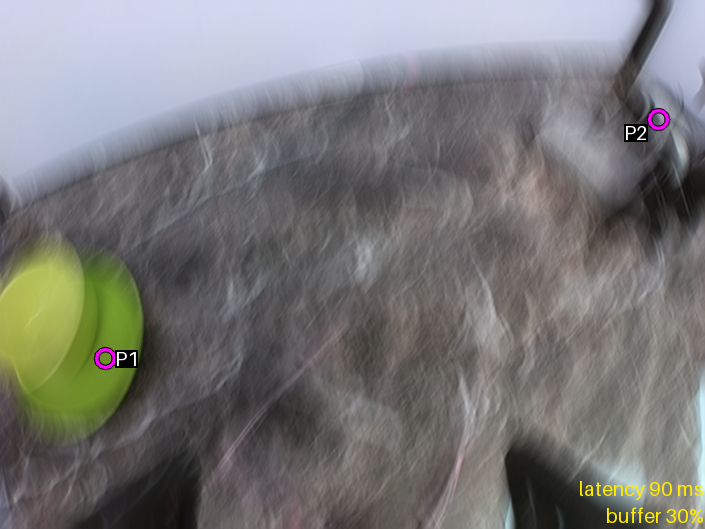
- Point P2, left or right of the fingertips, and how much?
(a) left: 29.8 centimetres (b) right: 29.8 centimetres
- (b) right: 29.8 centimetres
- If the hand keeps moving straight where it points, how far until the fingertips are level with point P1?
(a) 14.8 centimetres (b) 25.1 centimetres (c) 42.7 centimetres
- (a) 14.8 centimetres
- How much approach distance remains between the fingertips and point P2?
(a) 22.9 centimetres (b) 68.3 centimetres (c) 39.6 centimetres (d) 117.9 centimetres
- (a) 22.9 centimetres
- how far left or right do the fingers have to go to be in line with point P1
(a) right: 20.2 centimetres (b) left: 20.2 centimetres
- (b) left: 20.2 centimetres
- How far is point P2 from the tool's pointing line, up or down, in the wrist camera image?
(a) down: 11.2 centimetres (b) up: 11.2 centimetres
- (b) up: 11.2 centimetres
